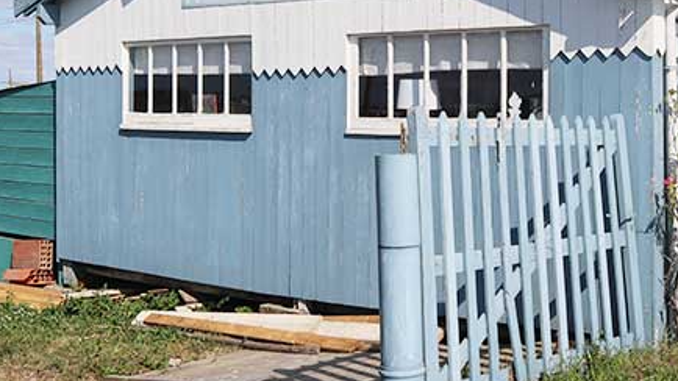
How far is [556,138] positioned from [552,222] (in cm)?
53

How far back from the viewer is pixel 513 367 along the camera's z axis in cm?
639

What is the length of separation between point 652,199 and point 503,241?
1.95 m

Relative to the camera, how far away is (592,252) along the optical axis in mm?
6979

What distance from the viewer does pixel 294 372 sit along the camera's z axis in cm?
724

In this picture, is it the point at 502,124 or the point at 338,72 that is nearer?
the point at 502,124

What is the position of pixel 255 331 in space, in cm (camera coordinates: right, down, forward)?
(-68, 114, 857)

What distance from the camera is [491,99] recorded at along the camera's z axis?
8.40 m

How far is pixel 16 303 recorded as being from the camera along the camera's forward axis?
10.6 m

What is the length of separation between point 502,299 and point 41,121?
689 centimetres

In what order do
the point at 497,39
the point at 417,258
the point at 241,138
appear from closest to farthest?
1. the point at 417,258
2. the point at 497,39
3. the point at 241,138

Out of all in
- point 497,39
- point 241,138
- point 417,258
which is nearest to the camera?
point 417,258

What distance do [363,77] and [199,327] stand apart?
2.56m

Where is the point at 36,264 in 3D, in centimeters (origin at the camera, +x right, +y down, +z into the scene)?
(-345, 85, 1185)

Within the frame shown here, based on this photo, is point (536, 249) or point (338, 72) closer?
point (536, 249)

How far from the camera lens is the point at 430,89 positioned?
8610 mm

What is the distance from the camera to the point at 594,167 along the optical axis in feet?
23.0

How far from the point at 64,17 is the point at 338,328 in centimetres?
512

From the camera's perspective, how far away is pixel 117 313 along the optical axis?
1004 centimetres

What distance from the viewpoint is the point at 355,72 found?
9.04 metres

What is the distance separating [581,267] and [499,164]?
1558mm

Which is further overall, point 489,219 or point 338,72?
point 338,72

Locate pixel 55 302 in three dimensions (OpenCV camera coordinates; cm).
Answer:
(-285, 112, 1049)
